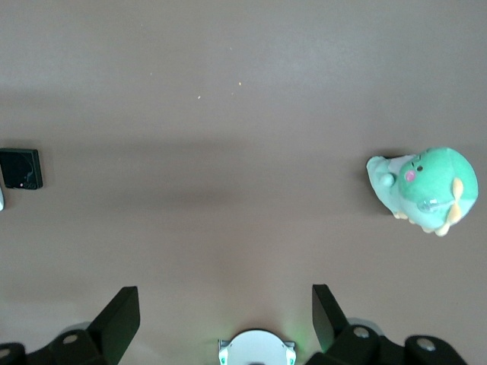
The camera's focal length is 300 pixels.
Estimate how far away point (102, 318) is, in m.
0.118
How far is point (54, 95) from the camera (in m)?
0.570
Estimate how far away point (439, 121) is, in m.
0.555
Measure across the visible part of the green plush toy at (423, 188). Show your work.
Real size ≈ 12.7 cm
Edges: (419, 154), (430, 232)
Apparent size = √((430 − 419)² + (232 − 154)²) = 79 px
